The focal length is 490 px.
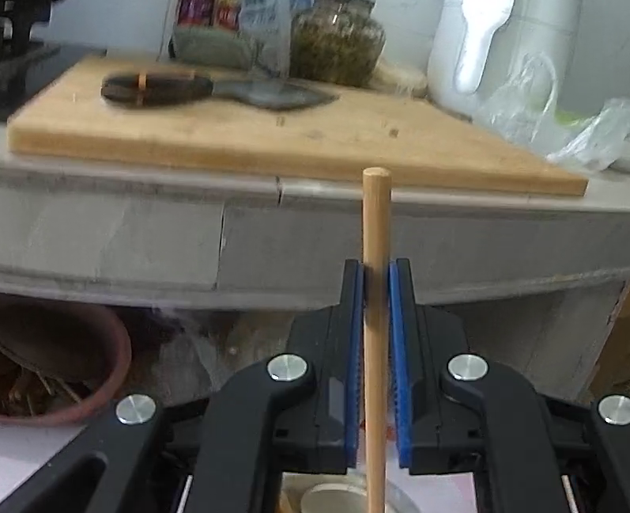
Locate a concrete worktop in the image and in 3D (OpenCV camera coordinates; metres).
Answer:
(451, 207), at (0.092, -0.032, 0.317)

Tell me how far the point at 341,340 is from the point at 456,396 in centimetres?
2.6

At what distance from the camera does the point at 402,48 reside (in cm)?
81.6

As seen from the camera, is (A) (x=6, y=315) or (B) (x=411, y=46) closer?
(A) (x=6, y=315)

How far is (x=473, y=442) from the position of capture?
72 millimetres

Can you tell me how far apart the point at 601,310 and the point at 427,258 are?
0.342 meters

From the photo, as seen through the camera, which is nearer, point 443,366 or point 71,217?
point 443,366

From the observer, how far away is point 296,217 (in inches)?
11.35

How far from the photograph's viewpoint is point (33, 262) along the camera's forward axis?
256 millimetres

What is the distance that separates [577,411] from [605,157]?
20.25 inches

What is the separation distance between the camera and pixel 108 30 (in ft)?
2.207

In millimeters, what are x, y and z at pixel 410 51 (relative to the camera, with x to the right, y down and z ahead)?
(173, -374, 824)

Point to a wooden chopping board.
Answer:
(256, 126)

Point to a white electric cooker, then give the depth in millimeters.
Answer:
(501, 9), 544 millimeters

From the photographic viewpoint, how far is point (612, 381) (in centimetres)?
100.2

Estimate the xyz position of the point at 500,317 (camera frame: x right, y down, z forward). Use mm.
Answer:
(234, 84, 591)

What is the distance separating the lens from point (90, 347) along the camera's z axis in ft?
1.886

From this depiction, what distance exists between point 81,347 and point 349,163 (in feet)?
1.497

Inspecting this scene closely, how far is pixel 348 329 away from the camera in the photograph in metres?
0.100

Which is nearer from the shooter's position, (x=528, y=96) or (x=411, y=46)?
(x=528, y=96)
